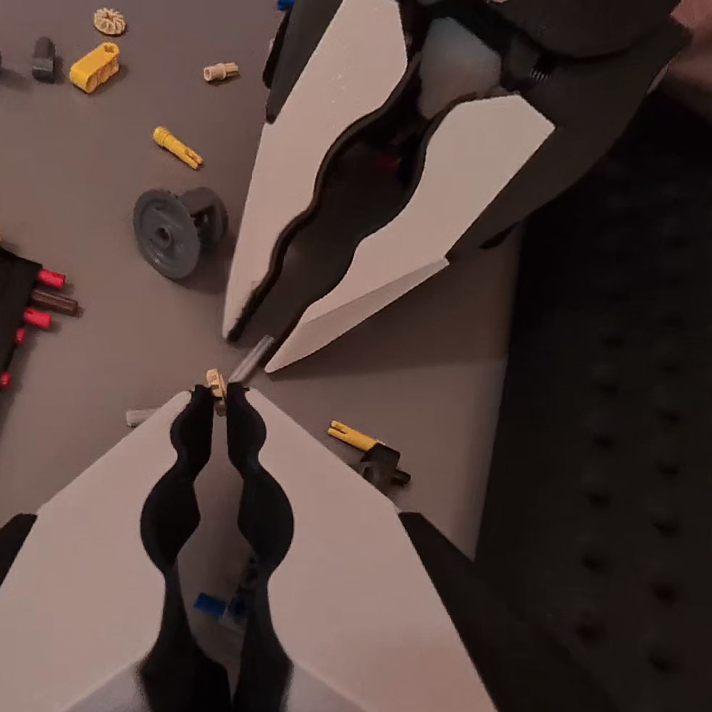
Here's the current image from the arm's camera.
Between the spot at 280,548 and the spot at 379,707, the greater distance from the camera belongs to the spot at 280,548.
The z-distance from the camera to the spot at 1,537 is 3.1 inches.
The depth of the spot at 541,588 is 6.9 inches.
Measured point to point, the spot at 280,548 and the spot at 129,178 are 7.1 inches apart.
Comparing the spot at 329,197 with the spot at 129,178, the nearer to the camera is the spot at 129,178.
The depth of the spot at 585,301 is 9.7 inches.
